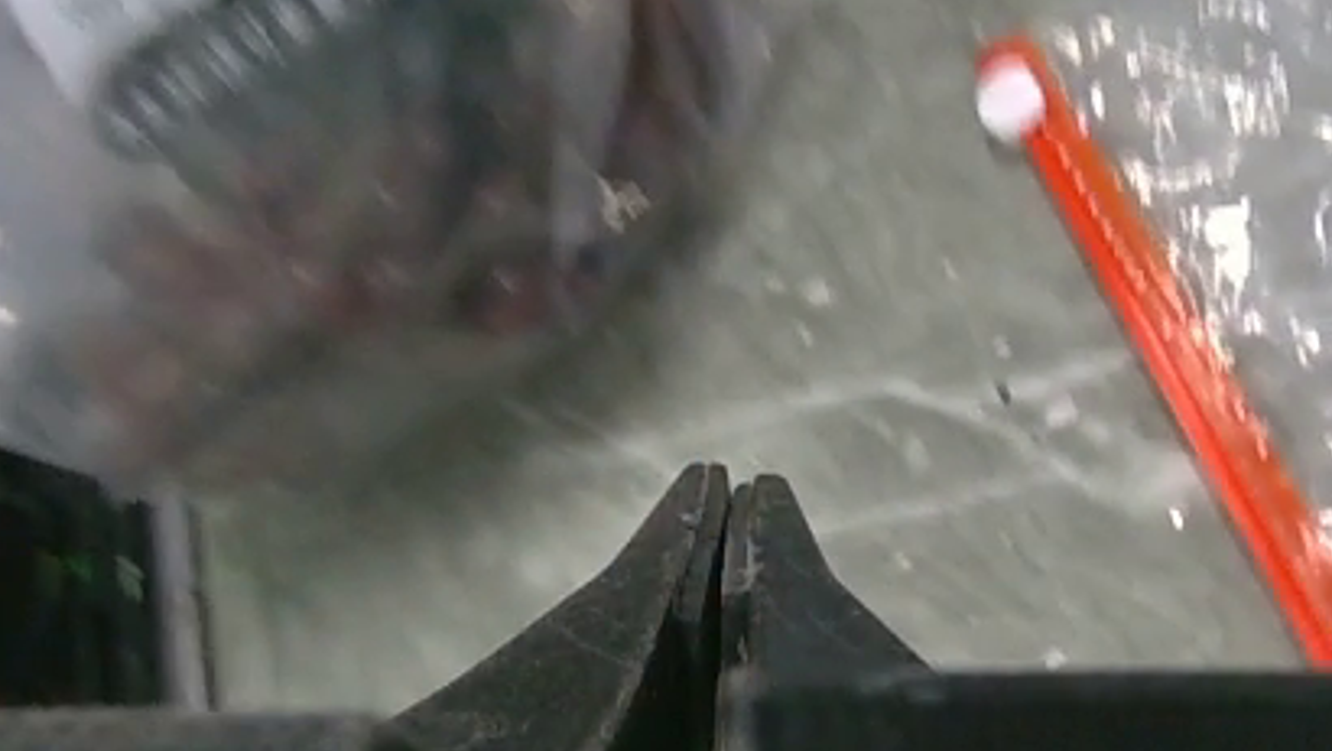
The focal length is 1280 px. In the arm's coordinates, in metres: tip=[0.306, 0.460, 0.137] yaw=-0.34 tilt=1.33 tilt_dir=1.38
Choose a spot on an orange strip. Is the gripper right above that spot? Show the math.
Orange strip: at (1109, 232)
Where the gripper would land: (1088, 638)
Error right in the picture ≈ 0.014 m
Error up in the picture ≈ 0.080 m
Picture right, in the arm's axes = (cos(yaw), sin(yaw)) = (cos(-0.34), sin(-0.34)) = (0.943, -0.333)
Picture up, in the arm's axes = (-sin(yaw), cos(yaw)) = (0.333, 0.943)
Move = error right · picture right + error up · picture up = 0.014 · (0.943, -0.333) + 0.080 · (0.333, 0.943) = (0.040, 0.071) m
Target = tip + move = (0.306, 0.460) + (0.040, 0.071) = (0.346, 0.531) m
Length of the move = √(0.040² + 0.071²) = 0.081 m
Lined up (within 0.02 m)? 0.081 ≥ 0.02, so no
